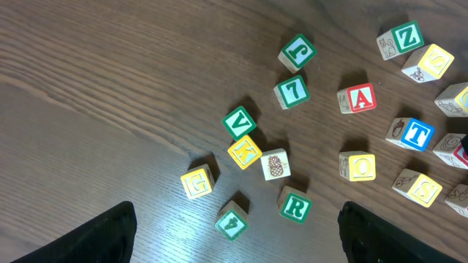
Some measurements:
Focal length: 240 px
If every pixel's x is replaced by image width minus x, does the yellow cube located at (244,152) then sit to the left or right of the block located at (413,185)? right
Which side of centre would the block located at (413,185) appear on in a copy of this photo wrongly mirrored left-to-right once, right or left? left
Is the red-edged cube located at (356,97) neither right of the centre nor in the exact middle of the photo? no
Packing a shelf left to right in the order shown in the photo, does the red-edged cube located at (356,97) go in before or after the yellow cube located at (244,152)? after
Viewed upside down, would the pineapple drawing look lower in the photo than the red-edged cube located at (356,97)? no
